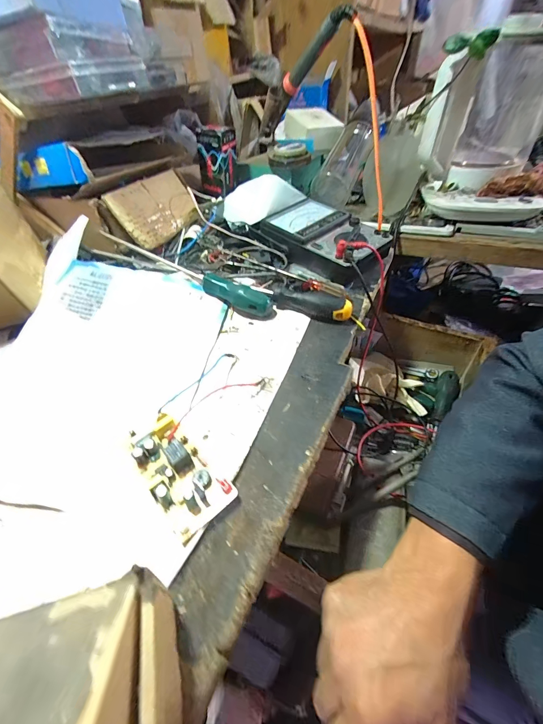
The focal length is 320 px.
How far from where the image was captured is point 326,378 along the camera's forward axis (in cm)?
32.5

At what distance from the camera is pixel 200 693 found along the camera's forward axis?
0.573ft

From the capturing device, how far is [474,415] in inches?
11.80

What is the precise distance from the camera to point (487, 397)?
0.304 m

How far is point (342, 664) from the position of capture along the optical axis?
0.214 m

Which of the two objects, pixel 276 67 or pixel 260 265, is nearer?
pixel 260 265

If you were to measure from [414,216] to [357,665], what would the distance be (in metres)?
0.583

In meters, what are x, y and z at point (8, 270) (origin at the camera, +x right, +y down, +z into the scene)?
(-0.300, -0.104, 0.366)

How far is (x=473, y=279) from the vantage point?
2.769 ft

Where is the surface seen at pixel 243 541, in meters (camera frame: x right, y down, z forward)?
(-0.019, 0.126, 0.225)

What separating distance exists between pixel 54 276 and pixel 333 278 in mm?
351

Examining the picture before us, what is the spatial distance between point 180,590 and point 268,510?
0.244 feet

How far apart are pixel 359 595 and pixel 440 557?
69 mm

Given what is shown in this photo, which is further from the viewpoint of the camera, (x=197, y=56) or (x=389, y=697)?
(x=197, y=56)

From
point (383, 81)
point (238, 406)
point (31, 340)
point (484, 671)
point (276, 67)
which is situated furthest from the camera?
point (383, 81)

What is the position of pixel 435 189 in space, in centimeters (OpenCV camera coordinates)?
(27.1, -28.4, 52.9)

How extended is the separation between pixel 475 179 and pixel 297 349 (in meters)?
0.434

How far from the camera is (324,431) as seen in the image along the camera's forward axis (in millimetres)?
283

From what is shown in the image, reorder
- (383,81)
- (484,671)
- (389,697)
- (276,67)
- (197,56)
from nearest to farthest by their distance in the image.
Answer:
(389,697)
(484,671)
(197,56)
(276,67)
(383,81)

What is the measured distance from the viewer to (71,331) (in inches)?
14.45

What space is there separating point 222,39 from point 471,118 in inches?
21.01

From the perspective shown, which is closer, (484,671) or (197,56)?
(484,671)

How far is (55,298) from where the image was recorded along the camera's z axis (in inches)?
15.19
